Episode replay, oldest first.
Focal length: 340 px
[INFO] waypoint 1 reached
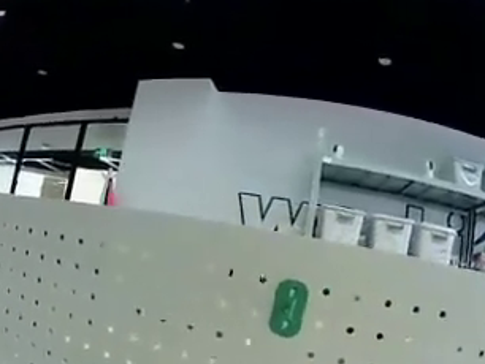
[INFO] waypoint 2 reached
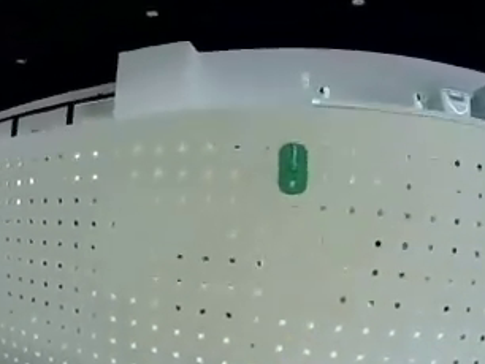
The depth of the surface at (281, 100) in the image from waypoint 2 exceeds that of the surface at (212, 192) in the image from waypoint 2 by 2.52 m.
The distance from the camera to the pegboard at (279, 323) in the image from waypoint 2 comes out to 0.28 m.
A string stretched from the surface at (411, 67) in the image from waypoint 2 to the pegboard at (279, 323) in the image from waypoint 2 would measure 3.10 m.
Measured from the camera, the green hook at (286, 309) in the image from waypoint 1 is 0.25 m away.
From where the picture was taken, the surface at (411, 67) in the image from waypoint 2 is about 2.68 m away.
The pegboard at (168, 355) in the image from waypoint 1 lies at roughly 0.25 m from the camera.
